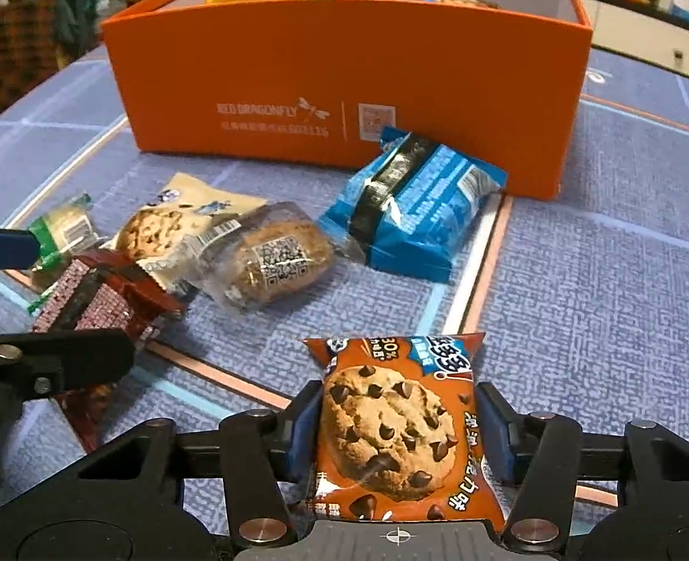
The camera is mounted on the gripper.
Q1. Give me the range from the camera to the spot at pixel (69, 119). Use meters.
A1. 0.383 m.

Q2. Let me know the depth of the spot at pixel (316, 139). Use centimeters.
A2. 25.2 cm.

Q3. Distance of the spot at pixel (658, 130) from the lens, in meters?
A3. 0.288 m.

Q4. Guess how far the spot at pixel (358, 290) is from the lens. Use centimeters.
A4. 20.4 cm.

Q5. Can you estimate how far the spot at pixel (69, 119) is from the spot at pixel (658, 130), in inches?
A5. 20.9 in.

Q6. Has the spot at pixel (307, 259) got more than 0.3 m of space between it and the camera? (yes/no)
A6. No.

